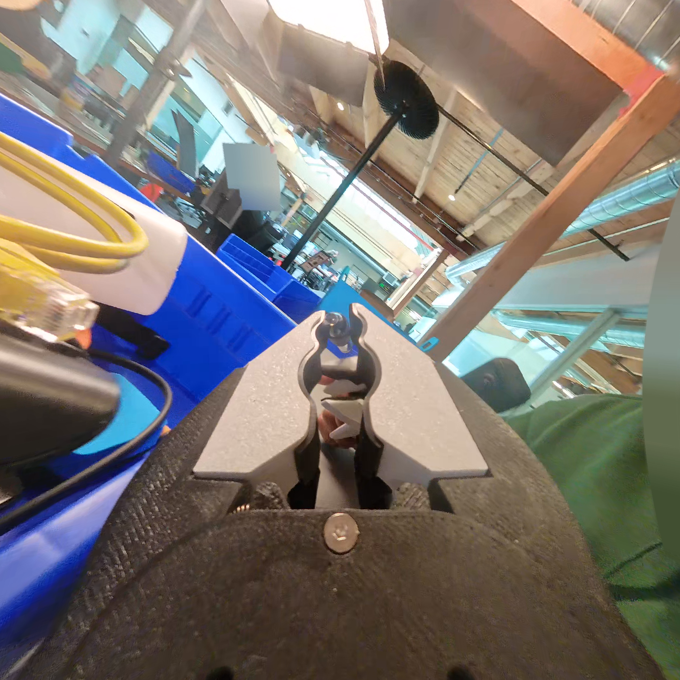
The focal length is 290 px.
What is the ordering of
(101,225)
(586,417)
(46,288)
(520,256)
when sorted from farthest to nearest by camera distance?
(520,256), (586,417), (101,225), (46,288)

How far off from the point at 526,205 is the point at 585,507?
4891 millimetres

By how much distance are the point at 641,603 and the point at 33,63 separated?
8.312 feet

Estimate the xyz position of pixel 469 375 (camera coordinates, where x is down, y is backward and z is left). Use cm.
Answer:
(3.4, -27.2, -12.4)

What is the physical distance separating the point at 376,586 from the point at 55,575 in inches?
3.60

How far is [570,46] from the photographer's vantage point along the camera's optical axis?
1655 mm

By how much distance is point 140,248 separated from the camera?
0.12 meters

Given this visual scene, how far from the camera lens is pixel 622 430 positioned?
276mm

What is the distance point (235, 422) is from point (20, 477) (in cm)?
12.6

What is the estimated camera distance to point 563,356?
274.8 centimetres

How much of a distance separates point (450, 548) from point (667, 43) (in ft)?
7.12

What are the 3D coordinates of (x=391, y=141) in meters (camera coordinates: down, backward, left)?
(-3.469, -4.995, -0.896)

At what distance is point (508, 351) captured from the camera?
13.072ft

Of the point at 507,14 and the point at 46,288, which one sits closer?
the point at 46,288

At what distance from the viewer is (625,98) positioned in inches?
65.70

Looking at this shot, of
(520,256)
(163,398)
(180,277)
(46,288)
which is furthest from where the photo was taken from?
(520,256)

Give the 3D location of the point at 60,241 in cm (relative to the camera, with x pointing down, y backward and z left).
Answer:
(-2.8, -8.2, 8.0)

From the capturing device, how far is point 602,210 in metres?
2.12

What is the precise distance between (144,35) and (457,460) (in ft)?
22.65

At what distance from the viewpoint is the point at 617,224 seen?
3218 mm

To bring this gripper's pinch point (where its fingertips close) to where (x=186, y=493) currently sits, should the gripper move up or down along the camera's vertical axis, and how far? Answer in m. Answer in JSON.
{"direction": "down", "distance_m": 0.048}

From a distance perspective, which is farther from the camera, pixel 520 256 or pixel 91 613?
pixel 520 256

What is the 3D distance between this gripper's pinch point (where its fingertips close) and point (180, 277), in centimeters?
16.5

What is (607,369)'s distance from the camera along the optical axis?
3.96 meters

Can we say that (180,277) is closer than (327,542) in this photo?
No

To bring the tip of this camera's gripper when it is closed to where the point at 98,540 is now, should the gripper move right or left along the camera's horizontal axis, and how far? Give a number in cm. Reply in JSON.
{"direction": "left", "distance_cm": 4.5}

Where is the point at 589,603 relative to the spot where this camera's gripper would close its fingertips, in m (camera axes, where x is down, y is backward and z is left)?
(0.058, 0.107, -0.039)
